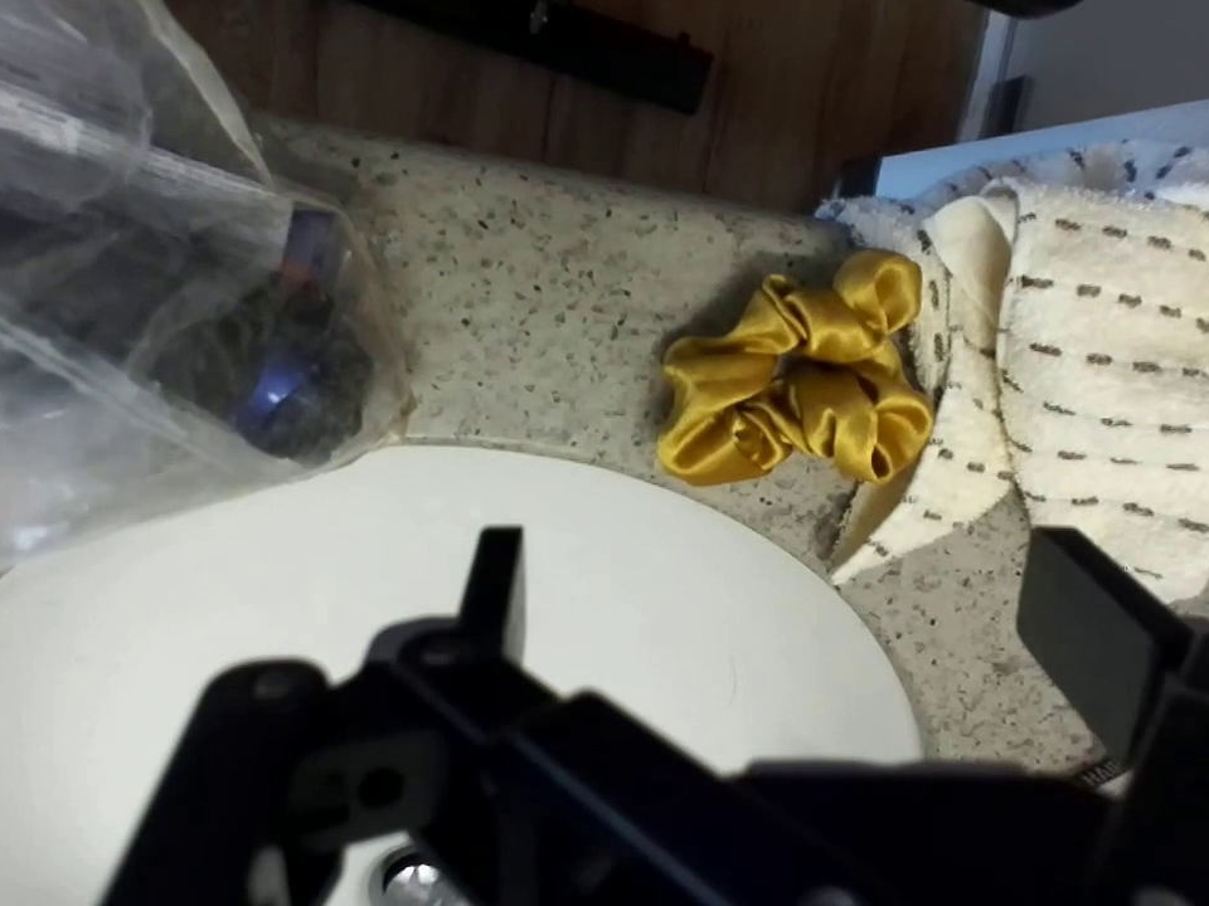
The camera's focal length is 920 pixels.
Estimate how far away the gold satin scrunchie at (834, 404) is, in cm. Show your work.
True span ≈ 8.4 cm
Edge pixels: (664, 369), (902, 366)
Span in pixels = √((902 - 664)² + (369 - 366)²) = 238 px
Distance from the camera = focal length · true span / span in pixels = 920 · 8.4 / 238 = 32.5 cm
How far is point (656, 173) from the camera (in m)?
1.164
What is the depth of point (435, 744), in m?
0.107
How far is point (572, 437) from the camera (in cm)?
32.9
